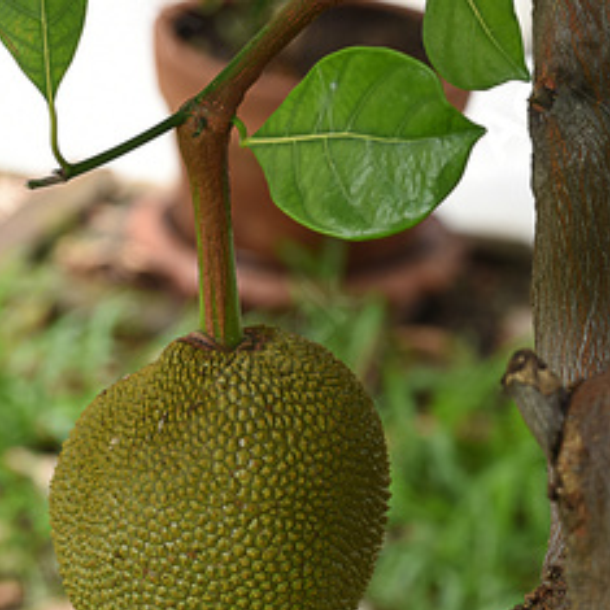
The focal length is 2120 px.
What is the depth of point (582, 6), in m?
0.990
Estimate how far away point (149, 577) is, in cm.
109.5
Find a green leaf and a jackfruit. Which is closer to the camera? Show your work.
Green leaf: at (364, 146), depth ≈ 98.2 cm
Jackfruit: at (221, 515), depth ≈ 108.4 cm
Compare the depths: 98.2 < 108.4
Closer: green leaf
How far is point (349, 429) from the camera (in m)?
1.095
